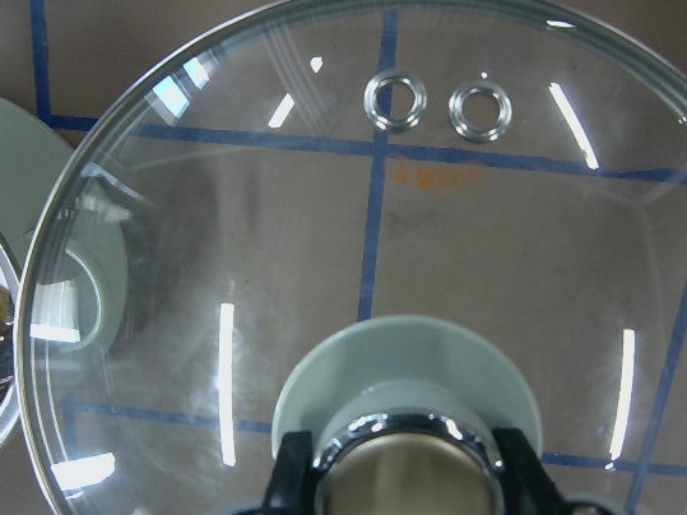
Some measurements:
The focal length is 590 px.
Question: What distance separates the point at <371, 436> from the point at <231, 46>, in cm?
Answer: 11.4 centimetres

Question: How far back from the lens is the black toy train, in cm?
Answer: not in the image

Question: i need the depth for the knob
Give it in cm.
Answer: 12.7 centimetres

